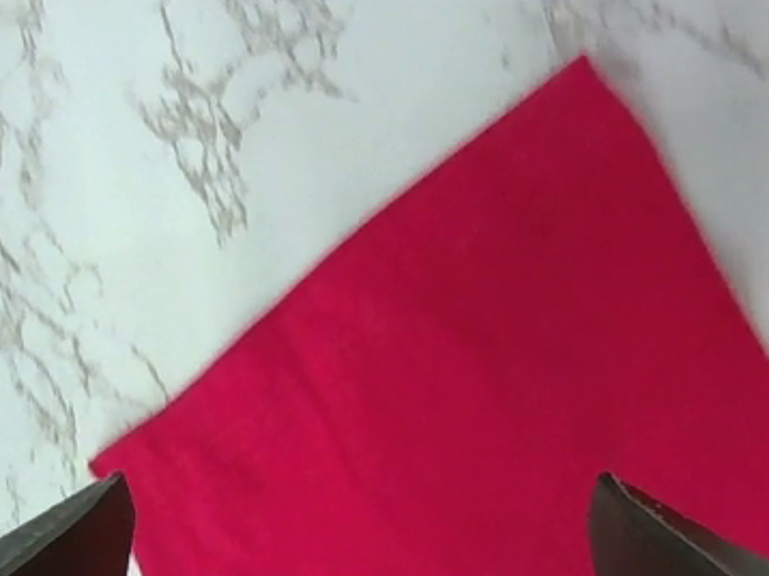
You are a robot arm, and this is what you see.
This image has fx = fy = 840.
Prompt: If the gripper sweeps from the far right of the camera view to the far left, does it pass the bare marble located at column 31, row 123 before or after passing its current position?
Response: After.

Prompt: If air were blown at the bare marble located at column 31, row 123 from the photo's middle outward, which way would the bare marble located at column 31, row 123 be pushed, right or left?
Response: Left.

